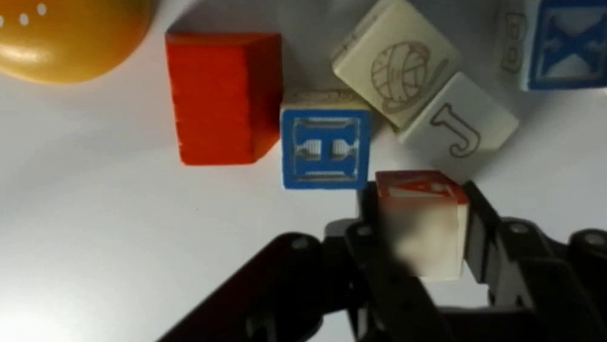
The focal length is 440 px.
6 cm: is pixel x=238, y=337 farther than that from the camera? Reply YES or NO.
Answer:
YES
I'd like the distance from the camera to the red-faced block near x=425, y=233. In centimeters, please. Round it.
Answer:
About 15 cm
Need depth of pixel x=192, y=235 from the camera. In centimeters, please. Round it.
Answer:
About 20 cm
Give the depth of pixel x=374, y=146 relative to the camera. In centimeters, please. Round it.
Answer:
About 18 cm
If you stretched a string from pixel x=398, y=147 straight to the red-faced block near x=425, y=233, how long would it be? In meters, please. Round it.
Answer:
About 0.05 m
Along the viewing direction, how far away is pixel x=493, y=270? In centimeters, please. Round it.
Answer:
About 13 cm
